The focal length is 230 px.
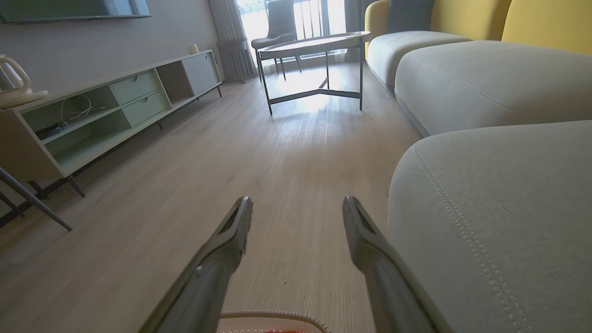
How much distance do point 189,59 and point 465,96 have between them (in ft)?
7.10

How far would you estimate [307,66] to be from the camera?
3283 mm

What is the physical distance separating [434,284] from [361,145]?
0.89 m

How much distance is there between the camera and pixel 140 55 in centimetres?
201.5

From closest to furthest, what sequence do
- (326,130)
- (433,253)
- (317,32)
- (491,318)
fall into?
(491,318) → (433,253) → (326,130) → (317,32)

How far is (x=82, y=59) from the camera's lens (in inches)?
60.68

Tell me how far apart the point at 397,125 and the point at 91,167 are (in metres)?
2.02

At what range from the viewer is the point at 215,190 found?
1.04m

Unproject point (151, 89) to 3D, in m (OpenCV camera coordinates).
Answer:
(-1.070, -0.566, 1.677)

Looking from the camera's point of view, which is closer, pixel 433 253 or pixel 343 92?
pixel 433 253

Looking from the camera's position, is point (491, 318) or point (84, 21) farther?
point (84, 21)

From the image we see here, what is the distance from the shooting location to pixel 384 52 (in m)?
1.73

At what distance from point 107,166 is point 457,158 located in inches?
75.42

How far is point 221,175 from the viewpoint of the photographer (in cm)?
113.7

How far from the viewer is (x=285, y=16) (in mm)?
2999

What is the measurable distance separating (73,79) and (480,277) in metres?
2.22

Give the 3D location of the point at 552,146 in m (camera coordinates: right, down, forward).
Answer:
(0.382, -0.028, 0.324)

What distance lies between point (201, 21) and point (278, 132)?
2502 millimetres

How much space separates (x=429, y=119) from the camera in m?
0.92

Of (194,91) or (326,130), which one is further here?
(194,91)

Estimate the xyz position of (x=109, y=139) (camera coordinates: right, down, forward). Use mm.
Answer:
(-1164, -163, 1403)

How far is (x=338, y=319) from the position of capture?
1.645ft

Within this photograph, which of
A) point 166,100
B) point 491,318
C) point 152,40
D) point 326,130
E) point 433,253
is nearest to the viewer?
point 491,318
